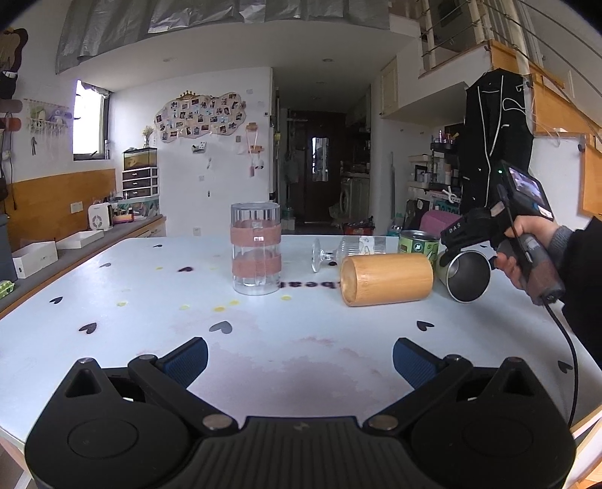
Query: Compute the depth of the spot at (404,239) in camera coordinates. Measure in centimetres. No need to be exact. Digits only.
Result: 44
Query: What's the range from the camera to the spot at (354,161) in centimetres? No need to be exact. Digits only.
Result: 419
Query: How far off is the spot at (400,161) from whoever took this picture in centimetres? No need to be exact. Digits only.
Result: 238
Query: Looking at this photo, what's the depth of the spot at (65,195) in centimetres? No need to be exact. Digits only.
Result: 164
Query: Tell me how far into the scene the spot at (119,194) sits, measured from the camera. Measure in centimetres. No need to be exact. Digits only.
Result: 239
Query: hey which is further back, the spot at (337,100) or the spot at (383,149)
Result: spot at (337,100)
